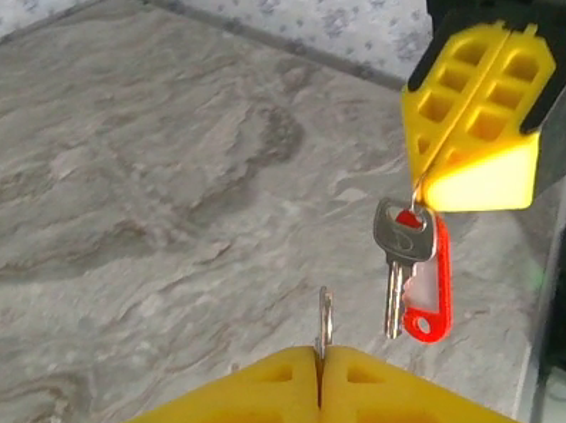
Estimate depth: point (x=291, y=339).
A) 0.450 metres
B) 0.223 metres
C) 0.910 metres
A) 0.450 metres
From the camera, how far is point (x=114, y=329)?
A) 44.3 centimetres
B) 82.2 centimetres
A) 44.3 centimetres
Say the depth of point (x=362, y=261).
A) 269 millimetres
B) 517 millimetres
B) 517 millimetres
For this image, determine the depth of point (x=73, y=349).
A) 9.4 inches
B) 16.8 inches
B) 16.8 inches
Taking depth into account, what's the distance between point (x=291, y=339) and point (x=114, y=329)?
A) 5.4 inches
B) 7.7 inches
A) 5.4 inches
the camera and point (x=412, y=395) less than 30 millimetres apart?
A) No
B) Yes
A) No
